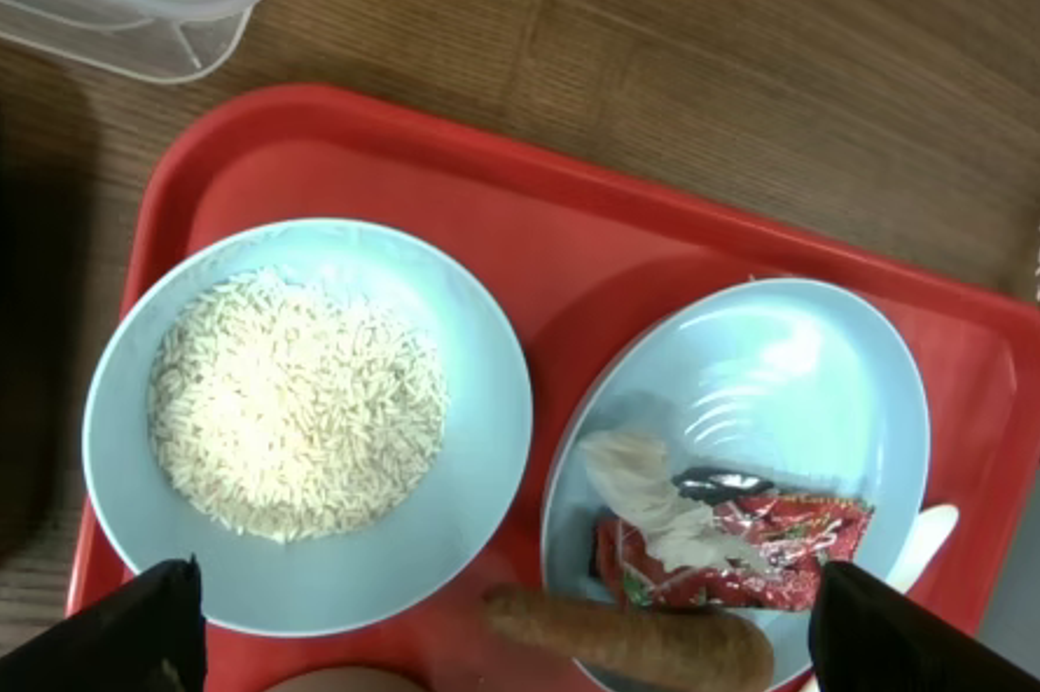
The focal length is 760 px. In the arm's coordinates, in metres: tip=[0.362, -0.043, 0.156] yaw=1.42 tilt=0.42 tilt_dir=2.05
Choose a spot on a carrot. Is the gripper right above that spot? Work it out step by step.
Carrot: at (690, 653)
Spot straight below the gripper: (339, 340)
Gap right in the image ≈ 0.121 m
Gap up in the image ≈ -0.121 m
Image right, in the arm's axes = (cos(yaw), sin(yaw)) = (cos(1.42), sin(1.42)) = (0.150, 0.989)
Image up, in the arm's axes = (-sin(yaw), cos(yaw)) = (-0.989, 0.150)
Move = gap right * image right + gap up * image up = 0.121 * (0.150, 0.989) + (-0.121) * (-0.989, 0.150) = (0.138, 0.102) m
New position = tip + move = (0.362, -0.043) + (0.138, 0.102) = (0.500, 0.059) m
Length of the move = sqrt(0.138^2 + 0.102^2) = 0.172 m
Lined up (within 0.02 m)? 0.172 >= 0.02, so no
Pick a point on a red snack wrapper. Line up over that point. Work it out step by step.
Red snack wrapper: at (805, 529)
Spot straight below the gripper: (339, 340)
Gap right in the image ≈ 0.192 m
Gap up in the image ≈ -0.095 m
Image right, in the arm's axes = (cos(yaw), sin(yaw)) = (cos(1.42), sin(1.42)) = (0.150, 0.989)
Image up, in the arm's axes = (-sin(yaw), cos(yaw)) = (-0.989, 0.150)
Move = gap right * image right + gap up * image up = 0.192 * (0.150, 0.989) + (-0.095) * (-0.989, 0.150) = (0.123, 0.176) m
New position = tip + move = (0.362, -0.043) + (0.123, 0.176) = (0.485, 0.133) m
Length of the move = sqrt(0.123^2 + 0.176^2) = 0.215 m
Lined up to begin with (within 0.02 m)? 0.215 >= 0.02, so no
